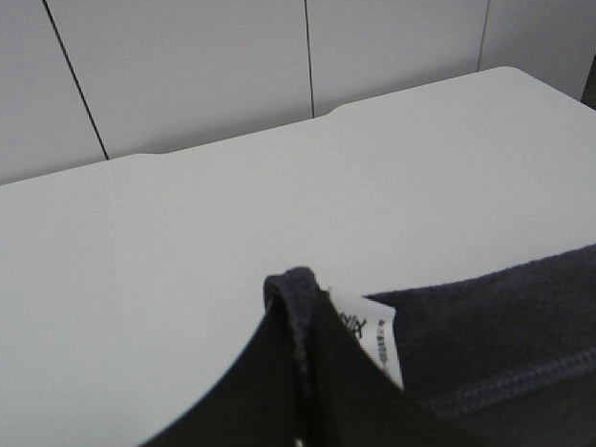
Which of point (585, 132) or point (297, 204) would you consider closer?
point (297, 204)

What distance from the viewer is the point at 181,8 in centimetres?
75.7

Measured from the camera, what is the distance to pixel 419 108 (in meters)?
0.906

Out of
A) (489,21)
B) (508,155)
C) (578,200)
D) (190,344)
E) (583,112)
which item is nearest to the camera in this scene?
(190,344)

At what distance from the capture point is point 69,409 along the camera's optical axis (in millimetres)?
497

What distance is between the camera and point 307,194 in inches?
28.87

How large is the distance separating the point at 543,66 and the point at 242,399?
129.3 centimetres

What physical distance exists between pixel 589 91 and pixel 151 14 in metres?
2.349

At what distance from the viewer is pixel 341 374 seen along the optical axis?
0.266ft

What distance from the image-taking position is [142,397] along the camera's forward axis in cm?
49.9

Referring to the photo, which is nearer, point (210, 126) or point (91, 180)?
point (91, 180)

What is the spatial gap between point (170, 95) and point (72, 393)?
0.524 m

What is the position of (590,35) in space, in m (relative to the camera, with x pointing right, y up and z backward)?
(0.716, 0.460, -1.144)

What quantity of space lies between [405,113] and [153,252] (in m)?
0.534

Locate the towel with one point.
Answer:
(509, 356)

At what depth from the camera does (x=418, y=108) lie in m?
0.906

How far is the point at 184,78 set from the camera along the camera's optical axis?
82.9cm

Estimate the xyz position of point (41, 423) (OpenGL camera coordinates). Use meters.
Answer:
(-0.258, -0.201, -0.488)
